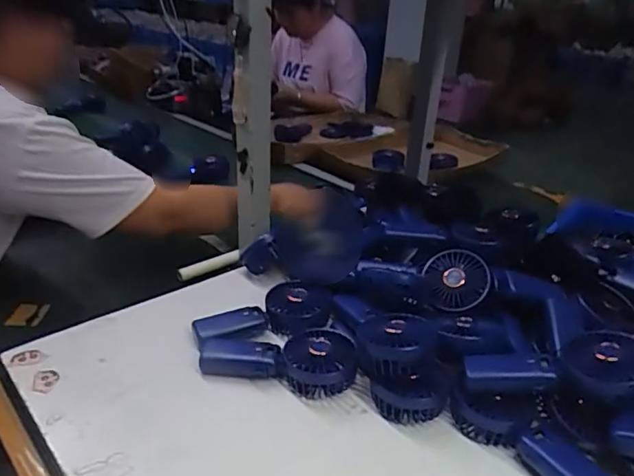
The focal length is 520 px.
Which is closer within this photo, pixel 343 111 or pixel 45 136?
pixel 45 136

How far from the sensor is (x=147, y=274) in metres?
0.856

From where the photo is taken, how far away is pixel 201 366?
623mm

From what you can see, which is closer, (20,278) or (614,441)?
(614,441)

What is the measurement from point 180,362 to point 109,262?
0.917 feet

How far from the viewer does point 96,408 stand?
1.860ft

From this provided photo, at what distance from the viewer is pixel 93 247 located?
0.813 meters

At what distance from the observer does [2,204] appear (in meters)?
0.714

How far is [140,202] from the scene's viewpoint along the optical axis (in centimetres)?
81.6

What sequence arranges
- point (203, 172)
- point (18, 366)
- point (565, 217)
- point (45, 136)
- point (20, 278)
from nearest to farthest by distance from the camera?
point (18, 366), point (45, 136), point (20, 278), point (565, 217), point (203, 172)

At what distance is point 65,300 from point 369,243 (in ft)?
1.605

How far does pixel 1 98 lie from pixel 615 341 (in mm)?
764

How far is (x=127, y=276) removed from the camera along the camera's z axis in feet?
2.781

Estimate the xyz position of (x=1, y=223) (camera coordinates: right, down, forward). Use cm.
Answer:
(-44.1, -2.0, 73.3)

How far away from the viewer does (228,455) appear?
515 mm

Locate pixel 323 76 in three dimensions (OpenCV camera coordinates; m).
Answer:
(0.028, -0.720, 2.328)

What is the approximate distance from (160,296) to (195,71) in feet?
5.775

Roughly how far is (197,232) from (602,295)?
63.2 centimetres

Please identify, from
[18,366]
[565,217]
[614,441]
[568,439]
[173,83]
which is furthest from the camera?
[173,83]

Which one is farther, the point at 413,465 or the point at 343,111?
the point at 343,111

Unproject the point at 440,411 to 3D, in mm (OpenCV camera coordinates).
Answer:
(137, 192, 580)

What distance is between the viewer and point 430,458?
533 millimetres

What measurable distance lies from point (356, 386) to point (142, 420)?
0.797 ft
